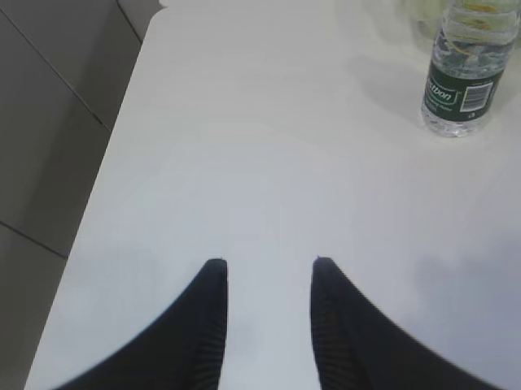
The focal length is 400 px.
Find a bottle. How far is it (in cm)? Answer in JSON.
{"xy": [475, 41], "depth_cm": 30.4}
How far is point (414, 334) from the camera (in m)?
0.313
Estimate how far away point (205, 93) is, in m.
0.503
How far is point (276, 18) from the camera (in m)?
0.549
